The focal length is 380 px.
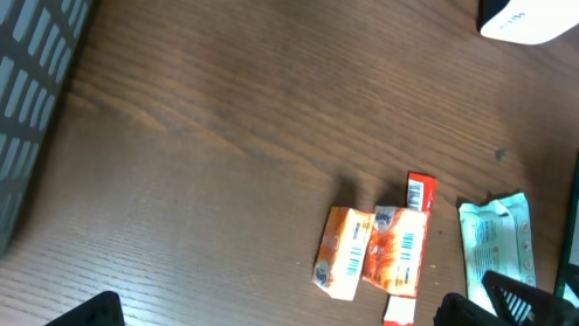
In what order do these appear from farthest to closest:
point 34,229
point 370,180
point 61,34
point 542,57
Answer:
1. point 542,57
2. point 370,180
3. point 34,229
4. point 61,34

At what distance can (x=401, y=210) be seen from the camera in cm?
33.1

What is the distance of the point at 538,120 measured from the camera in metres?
0.435

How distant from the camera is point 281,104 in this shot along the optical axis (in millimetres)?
360

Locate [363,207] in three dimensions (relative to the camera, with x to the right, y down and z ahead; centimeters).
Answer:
(7.2, 4.4, 37.5)

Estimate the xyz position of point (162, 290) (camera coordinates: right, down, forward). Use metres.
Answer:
(-0.111, 0.111, 0.322)

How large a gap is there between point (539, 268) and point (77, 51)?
1.689ft

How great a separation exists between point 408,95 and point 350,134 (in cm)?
7.7

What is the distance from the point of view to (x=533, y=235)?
0.424 metres

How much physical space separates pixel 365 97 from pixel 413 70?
0.062m

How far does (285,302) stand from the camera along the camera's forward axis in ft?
1.145

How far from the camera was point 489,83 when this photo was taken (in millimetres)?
421

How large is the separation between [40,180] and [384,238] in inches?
11.69

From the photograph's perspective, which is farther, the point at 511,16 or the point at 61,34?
the point at 511,16

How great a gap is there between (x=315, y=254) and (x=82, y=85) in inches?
10.02

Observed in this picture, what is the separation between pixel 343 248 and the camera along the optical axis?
1.023ft

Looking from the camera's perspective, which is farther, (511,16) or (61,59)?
(511,16)

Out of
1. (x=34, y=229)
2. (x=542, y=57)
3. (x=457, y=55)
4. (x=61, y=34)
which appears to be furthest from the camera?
(x=542, y=57)

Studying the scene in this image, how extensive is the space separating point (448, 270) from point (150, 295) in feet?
0.969

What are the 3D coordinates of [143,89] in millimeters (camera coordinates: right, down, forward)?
(-128, -64, 330)

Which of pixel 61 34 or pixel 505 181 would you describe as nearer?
pixel 61 34

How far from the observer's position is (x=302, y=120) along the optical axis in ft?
1.196

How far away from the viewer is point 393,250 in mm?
326
